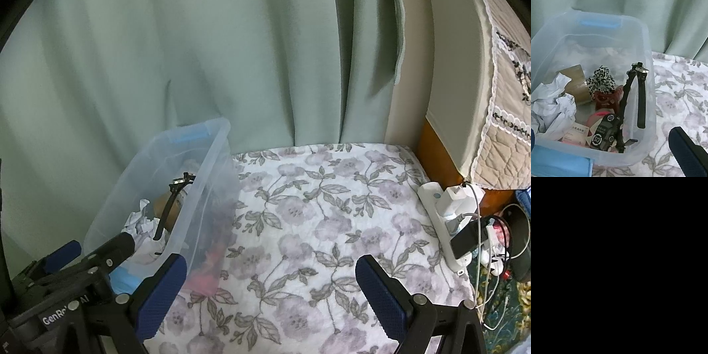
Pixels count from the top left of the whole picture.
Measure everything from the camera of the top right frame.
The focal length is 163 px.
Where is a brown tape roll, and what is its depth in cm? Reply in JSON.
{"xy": [577, 82], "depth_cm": 31.7}
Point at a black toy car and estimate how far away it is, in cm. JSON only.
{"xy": [605, 133], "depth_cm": 25.2}
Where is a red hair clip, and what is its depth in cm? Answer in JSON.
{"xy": [608, 99], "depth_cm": 35.8}
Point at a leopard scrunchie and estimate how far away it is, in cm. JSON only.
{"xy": [603, 81], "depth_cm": 37.0}
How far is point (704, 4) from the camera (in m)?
0.315
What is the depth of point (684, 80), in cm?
44.4
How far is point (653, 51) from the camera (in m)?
0.500
